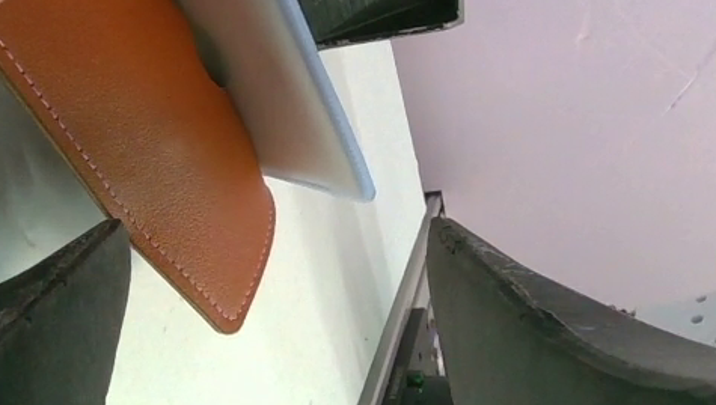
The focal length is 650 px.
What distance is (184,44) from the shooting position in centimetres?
17.0

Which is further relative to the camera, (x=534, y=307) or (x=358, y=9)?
(x=358, y=9)

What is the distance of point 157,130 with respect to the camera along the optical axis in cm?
15.4

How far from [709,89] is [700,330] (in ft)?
1.129

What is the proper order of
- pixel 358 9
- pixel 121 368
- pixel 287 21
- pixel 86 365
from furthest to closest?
pixel 358 9, pixel 121 368, pixel 287 21, pixel 86 365

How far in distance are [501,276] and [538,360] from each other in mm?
21

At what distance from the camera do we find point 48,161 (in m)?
0.156

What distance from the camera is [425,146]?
27.36 inches

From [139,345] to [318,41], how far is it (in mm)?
125

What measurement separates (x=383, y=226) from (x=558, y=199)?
0.283 m

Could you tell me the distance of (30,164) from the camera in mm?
150

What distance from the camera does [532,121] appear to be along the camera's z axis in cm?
66.2

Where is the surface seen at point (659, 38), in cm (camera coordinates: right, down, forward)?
(27.2, -15.0, 61.1)

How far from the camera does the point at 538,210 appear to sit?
69.5 centimetres

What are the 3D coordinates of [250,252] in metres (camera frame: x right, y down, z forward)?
(-0.031, 0.014, 0.187)

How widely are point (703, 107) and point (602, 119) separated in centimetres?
8.5

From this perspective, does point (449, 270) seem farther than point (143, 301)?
No

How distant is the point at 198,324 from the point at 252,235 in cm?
4.6

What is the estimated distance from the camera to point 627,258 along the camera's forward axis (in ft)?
2.278

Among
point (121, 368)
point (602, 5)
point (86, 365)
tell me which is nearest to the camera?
point (86, 365)

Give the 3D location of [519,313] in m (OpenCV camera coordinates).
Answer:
(0.022, 0.016, 0.096)

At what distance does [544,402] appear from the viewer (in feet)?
0.289

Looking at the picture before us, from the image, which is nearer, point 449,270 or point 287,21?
point 449,270
